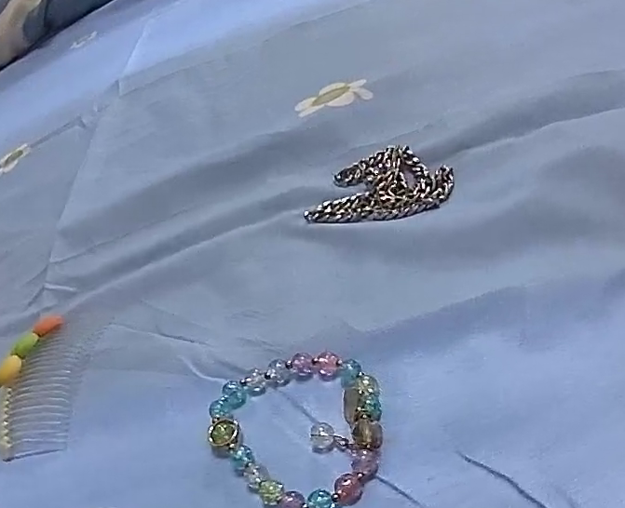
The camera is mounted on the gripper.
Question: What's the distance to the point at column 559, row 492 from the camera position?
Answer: 13.6 cm

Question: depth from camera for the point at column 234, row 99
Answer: 39.3 cm

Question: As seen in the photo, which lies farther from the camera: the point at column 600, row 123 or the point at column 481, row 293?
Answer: the point at column 600, row 123

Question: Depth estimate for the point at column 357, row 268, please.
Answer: 23.5 cm

